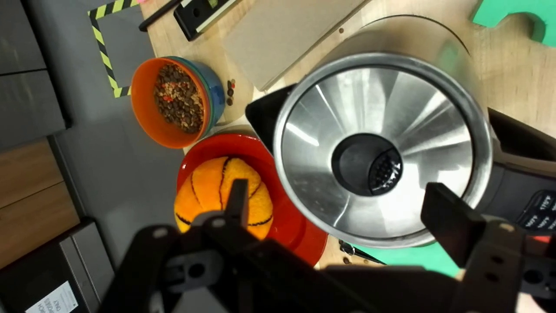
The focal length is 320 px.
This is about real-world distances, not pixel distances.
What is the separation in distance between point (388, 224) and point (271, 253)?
0.367 feet

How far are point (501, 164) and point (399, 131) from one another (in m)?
0.054

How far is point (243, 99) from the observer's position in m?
0.445

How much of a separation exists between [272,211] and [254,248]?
354 mm

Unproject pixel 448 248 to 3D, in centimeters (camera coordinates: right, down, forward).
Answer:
(7.3, 3.9, 13.6)

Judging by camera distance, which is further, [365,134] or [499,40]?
[499,40]

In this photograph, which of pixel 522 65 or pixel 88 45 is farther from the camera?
pixel 88 45

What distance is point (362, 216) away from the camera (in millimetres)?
186

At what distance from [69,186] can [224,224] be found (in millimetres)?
2648

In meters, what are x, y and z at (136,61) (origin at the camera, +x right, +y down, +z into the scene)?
(-0.769, -0.518, 1.730)

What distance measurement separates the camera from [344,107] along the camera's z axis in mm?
167

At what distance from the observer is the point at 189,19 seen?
0.425 metres

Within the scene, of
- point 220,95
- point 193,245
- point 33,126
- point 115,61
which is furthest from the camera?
point 33,126

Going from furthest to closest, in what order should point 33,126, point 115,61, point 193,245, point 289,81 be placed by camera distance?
point 33,126 > point 115,61 > point 289,81 > point 193,245

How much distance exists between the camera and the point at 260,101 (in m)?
0.203

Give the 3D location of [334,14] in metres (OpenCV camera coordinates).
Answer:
(0.062, -0.156, 0.349)

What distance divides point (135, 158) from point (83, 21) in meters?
0.807

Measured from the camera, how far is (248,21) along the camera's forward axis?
1.282 ft

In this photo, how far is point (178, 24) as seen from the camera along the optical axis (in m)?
0.444

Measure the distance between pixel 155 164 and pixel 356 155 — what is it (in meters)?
1.916

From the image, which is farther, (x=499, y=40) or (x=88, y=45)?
(x=88, y=45)

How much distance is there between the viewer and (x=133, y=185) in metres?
2.070

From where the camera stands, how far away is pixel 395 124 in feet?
0.527
